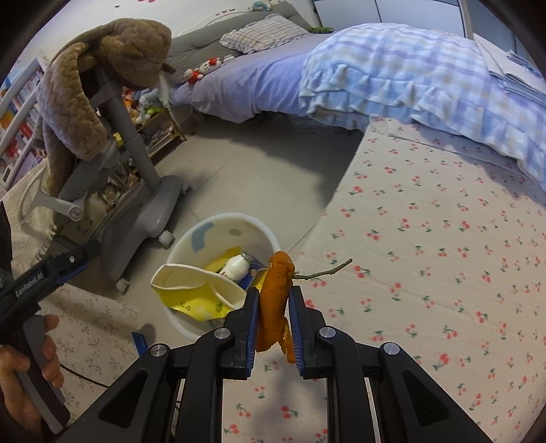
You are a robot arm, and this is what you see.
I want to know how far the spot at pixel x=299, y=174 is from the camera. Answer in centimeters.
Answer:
75.2 cm.
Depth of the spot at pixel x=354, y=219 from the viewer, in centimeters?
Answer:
23.1 cm.
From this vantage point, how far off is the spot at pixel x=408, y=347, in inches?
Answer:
5.7 in.
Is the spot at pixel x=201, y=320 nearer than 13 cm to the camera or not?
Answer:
No.
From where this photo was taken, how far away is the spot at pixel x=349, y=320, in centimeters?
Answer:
17.8 cm.
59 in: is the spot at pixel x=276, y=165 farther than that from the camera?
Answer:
No.
